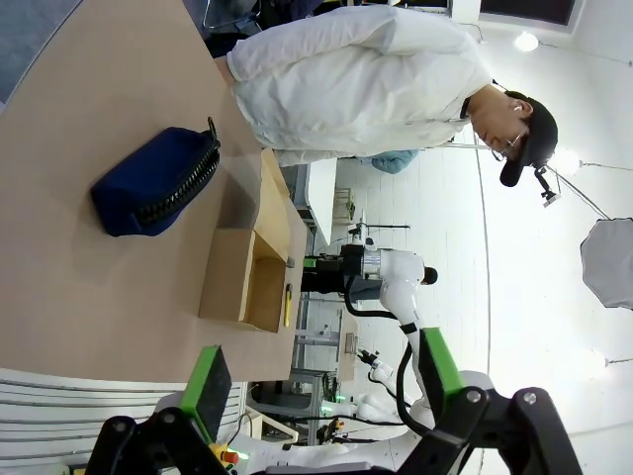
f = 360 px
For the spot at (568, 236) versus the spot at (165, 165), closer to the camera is the spot at (165, 165).
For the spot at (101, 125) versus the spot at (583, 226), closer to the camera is the spot at (101, 125).
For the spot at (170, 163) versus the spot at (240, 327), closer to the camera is the spot at (170, 163).
